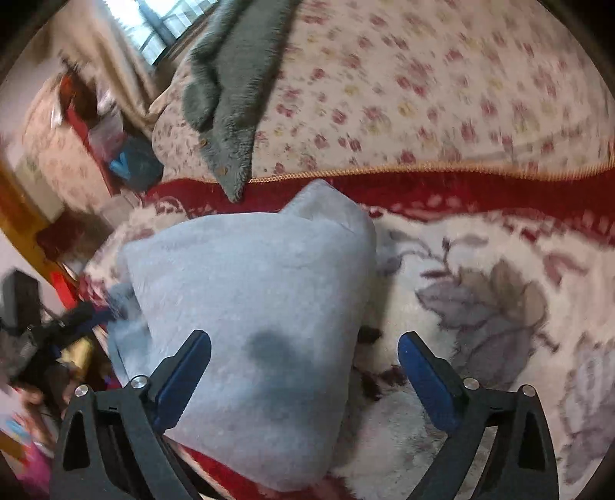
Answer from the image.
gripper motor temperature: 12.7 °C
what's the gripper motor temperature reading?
12.7 °C
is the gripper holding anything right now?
no, nothing
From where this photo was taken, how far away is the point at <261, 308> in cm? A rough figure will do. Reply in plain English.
Estimated at 15 cm.
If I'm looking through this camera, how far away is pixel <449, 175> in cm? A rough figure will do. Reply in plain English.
The depth is 29 cm.
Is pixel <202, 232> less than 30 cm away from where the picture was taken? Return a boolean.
true
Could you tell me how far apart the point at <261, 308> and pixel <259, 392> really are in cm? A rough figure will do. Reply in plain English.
Estimated: 5 cm.
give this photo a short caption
crumpled cloth on floral fabric
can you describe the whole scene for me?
a pale blue-grey piece of cloth lies bunched up on a cream floral cover with dark red bands. a darker grey-green cloth hangs down over more floral fabric behind it, and there's blurry clutter off to the left. two dark gripper fingers reach in from the bottom, spread apart.
